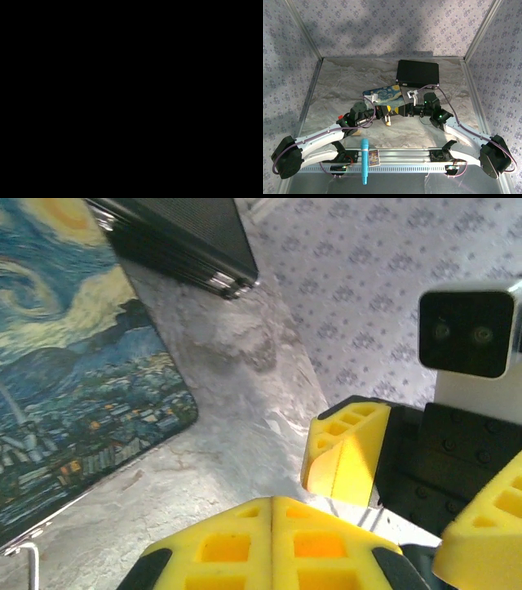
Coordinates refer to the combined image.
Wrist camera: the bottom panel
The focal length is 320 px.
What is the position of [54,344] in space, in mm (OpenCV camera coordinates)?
(-107, -25, 160)

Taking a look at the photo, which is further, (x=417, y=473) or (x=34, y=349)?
(x=417, y=473)

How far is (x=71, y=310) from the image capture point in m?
0.174

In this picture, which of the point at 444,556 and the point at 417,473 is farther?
the point at 417,473

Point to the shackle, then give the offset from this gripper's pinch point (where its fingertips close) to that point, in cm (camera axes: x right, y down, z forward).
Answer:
(32, 566), offset (-13.9, 6.7, 9.5)

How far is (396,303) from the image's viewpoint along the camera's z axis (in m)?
0.662

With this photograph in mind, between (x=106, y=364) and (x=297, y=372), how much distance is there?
44.1cm

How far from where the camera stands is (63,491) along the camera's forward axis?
14.0cm

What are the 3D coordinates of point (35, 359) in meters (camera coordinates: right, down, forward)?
(-0.109, -0.017, 0.151)

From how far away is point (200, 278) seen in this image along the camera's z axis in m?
0.404

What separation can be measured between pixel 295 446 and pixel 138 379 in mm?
334

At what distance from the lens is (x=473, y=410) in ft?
0.518

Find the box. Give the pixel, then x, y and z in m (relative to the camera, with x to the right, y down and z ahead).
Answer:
(74,361), at (-0.099, -0.017, 0.166)

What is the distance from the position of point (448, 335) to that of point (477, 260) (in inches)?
22.32

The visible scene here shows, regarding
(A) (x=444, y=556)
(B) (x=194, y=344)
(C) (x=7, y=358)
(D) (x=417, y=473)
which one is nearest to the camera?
(A) (x=444, y=556)

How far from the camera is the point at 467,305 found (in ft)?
0.480

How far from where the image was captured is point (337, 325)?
729mm

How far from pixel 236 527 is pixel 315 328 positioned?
0.719 meters

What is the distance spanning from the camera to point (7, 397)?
13.6 centimetres

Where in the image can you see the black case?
[189,243]
